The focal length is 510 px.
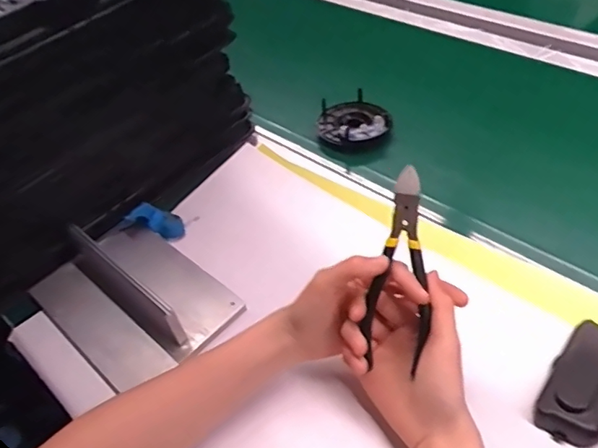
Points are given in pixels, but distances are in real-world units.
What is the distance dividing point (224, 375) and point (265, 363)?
0.116ft

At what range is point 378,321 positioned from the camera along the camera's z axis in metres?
0.427

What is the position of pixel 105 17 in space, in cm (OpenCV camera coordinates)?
(-18.6, -19.9, 49.6)

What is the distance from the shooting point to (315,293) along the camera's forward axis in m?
0.400

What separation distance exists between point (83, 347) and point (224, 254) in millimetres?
211

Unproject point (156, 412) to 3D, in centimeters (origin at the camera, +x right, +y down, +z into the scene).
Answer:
(-11.5, 15.2, 41.5)

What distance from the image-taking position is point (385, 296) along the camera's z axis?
413 mm

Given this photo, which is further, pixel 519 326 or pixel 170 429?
pixel 519 326

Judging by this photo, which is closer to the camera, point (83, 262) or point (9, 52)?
point (9, 52)

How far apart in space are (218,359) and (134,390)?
0.071 metres

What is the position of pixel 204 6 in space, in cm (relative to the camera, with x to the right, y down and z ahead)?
(-10.4, -24.0, 56.8)

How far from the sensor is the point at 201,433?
0.424 metres

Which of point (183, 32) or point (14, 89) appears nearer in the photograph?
point (14, 89)

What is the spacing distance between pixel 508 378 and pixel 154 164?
1.418ft

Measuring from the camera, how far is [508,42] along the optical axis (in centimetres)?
91.2

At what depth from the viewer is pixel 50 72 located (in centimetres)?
49.7

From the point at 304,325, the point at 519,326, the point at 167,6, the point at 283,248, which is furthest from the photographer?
the point at 283,248

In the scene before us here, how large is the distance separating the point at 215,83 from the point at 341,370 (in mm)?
389

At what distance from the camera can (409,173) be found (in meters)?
0.375

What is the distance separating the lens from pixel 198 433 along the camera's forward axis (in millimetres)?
424

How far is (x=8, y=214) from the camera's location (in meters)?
0.538

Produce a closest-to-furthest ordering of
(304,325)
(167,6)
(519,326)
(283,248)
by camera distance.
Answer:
(304,325)
(519,326)
(167,6)
(283,248)

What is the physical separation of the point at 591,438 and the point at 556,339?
0.279 feet
